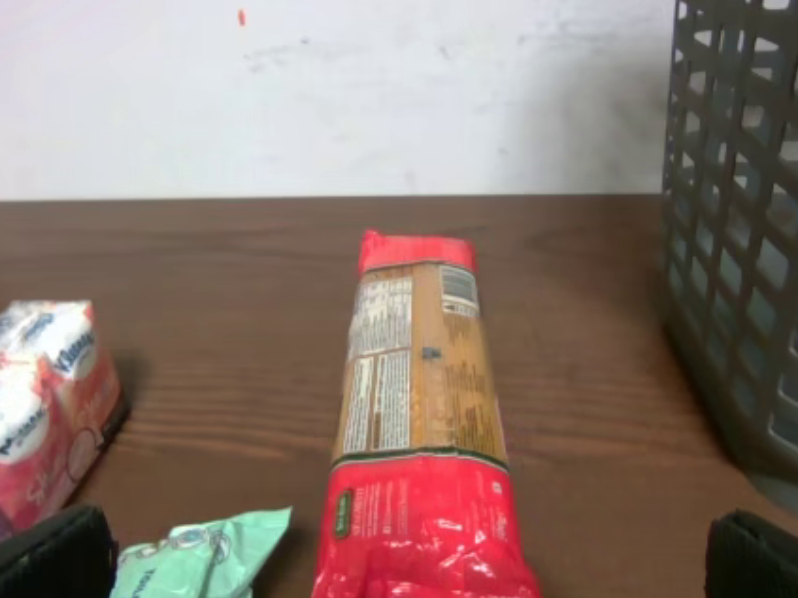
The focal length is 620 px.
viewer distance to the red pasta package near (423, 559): 24 centimeters
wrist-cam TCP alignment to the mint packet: left 8 centimeters, down 11 centimeters
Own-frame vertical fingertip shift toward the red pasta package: down
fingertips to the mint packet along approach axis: 8 centimeters
